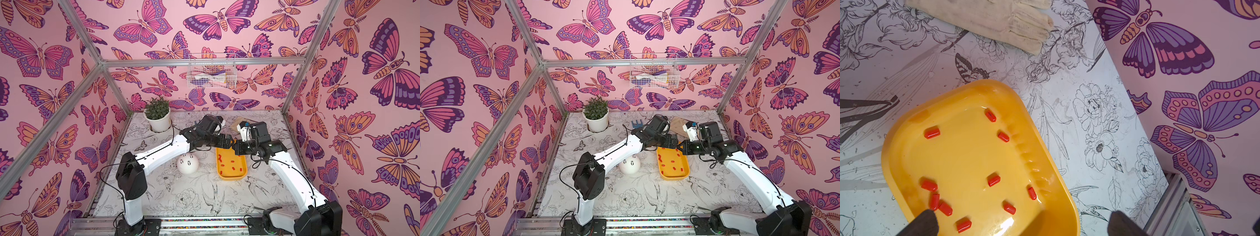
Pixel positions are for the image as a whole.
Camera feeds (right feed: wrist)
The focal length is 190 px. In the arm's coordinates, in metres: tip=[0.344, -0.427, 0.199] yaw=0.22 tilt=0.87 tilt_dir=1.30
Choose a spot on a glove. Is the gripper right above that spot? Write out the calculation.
Glove: at (979, 1)
Where the gripper would land: (957, 190)
Offset right in the picture ≈ 0.012 m
Offset up in the picture ≈ 0.286 m
Picture right, in the arm's axes = (cos(yaw), sin(yaw)) = (cos(0.22), sin(0.22)) = (0.976, 0.218)
Picture up, in the arm's axes = (-sin(yaw), cos(yaw)) = (-0.218, 0.976)
Move = offset right × picture right + offset up × picture up = 0.012 × (0.976, 0.218) + 0.286 × (-0.218, 0.976) = (-0.051, 0.282) m
New position = tip + move = (0.344, -0.427) + (-0.051, 0.282) = (0.293, -0.145) m
Length of the move = √((-0.051)² + 0.282²) = 0.287 m
Lined up (within 0.02 m)? 0.287 ≥ 0.02, so no
